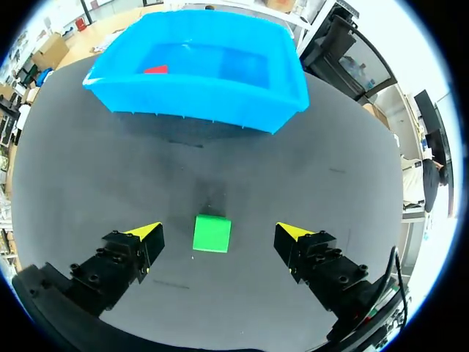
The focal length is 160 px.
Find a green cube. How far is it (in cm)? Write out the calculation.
Position in the image: (211, 233)
Edges: (193, 231), (230, 235)
Span in the image = √((230 − 193)² + (235 − 231)²) = 37 px
Actual span ≈ 3.0 cm
Depth = focal length × actual span / span in the image = 160 × 3.0 / 37 = 13.0 cm
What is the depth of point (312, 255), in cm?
6.3
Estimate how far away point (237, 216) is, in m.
0.15
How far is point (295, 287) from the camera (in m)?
0.14
